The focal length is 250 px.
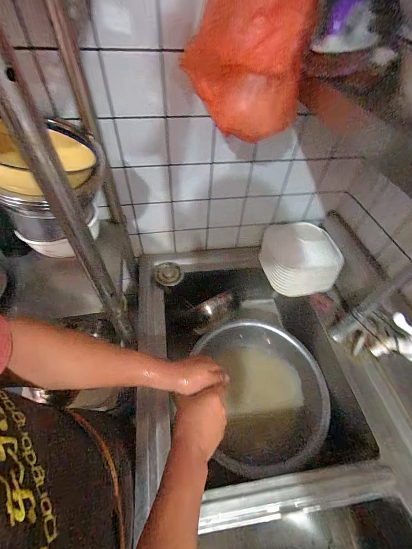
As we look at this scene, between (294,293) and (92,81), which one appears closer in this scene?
(92,81)

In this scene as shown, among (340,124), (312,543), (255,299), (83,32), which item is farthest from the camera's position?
(255,299)

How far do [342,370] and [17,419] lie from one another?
63.5 cm

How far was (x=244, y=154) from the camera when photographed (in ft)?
1.850

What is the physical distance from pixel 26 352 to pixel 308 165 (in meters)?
0.670

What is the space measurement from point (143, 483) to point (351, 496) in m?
0.367

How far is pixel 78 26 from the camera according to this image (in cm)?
39.4

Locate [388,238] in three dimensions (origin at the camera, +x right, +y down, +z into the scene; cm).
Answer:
(42.8, -8.5, 58.5)

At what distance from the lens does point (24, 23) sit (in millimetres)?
371

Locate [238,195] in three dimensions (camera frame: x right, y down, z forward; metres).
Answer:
(0.085, -0.210, 0.655)

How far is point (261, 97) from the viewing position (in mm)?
348

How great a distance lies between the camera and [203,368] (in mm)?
423

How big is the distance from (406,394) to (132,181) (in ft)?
2.418

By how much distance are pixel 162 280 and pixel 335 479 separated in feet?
1.843

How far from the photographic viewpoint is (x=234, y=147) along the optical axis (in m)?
0.547

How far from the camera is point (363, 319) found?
1.867 ft

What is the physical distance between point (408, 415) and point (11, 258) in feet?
2.809

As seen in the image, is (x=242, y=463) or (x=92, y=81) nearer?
(x=92, y=81)

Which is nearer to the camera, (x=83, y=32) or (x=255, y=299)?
(x=83, y=32)

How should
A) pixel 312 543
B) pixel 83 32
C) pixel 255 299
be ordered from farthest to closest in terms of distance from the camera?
pixel 255 299
pixel 312 543
pixel 83 32

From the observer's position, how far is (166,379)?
39.5cm

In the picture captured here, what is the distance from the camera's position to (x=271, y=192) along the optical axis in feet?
2.164

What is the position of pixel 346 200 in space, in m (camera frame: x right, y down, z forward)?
(0.377, -0.199, 0.669)
